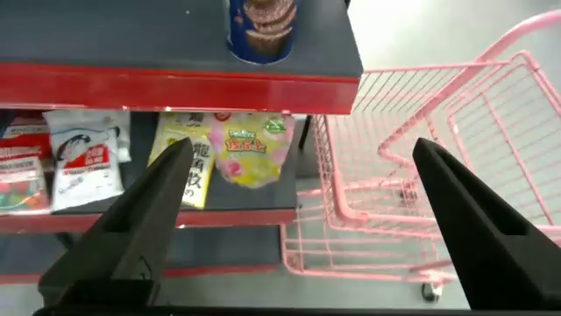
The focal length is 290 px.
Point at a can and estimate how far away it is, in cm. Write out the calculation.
Position in the image: (261, 18)
Opposite edges: (228, 32), (294, 32)
Apparent span = 294 − 228 = 66 px
Real span ≈ 5.6 cm
Distance from the camera = focal length × real span ÷ apparent span = 290 × 5.6 ÷ 66 = 24.6 cm
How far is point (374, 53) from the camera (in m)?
1.86
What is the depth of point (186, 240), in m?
0.97
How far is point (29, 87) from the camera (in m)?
0.25
